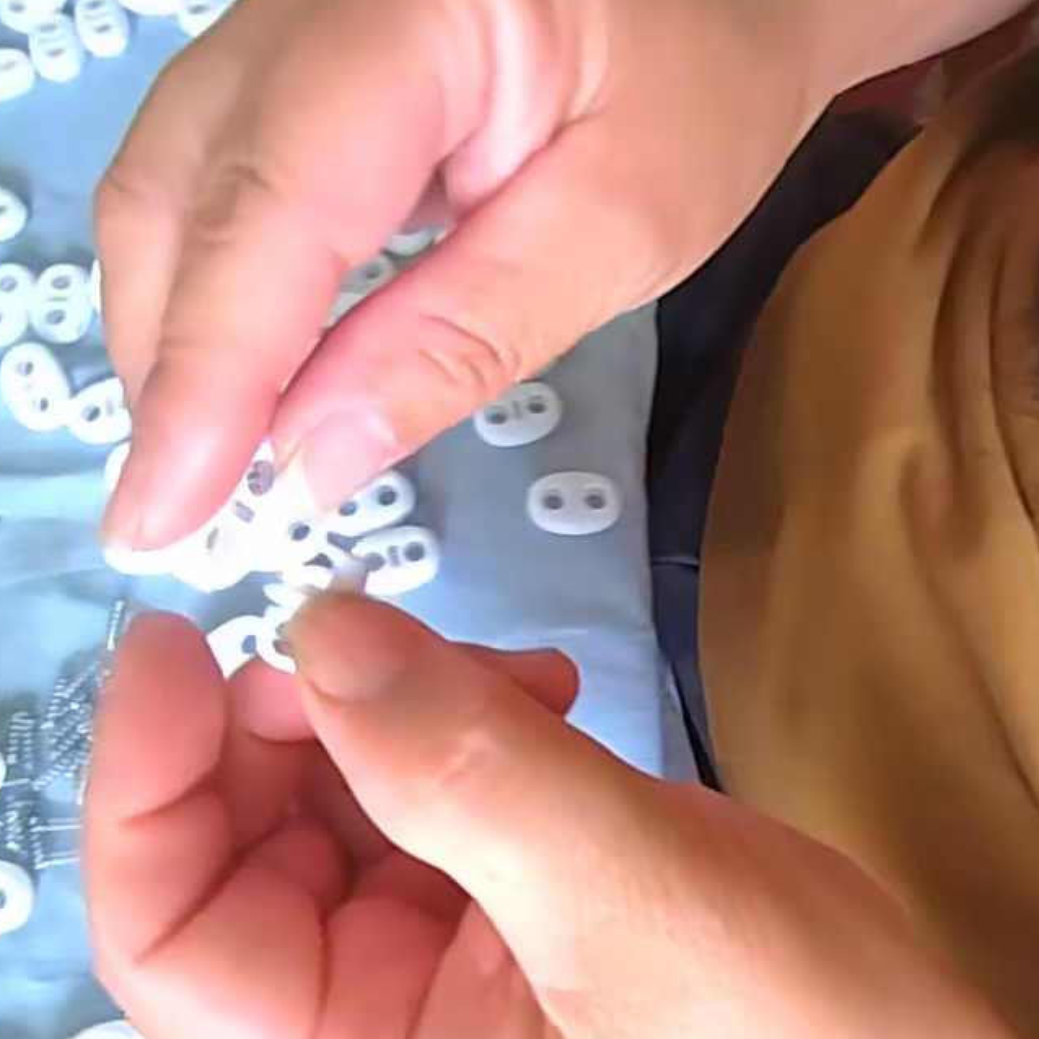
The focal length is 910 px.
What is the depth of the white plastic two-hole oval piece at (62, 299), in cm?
24.3
